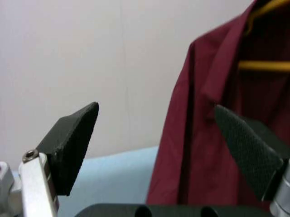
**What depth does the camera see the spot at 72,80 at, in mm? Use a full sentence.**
Looking through the camera, the spot at 72,80 is about 621 mm away.

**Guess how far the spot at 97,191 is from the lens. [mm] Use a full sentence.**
Seen from the camera, the spot at 97,191 lies at a depth of 536 mm.

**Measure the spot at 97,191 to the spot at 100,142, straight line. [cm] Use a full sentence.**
The real-world distance between the spot at 97,191 and the spot at 100,142 is approximately 17.4 cm.

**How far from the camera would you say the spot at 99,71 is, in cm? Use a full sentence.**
In camera coordinates, the spot at 99,71 has a depth of 65.0 cm.

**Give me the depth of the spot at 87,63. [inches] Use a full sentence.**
The spot at 87,63 sits 25.0 in from the camera.

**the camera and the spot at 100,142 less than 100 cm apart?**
Yep

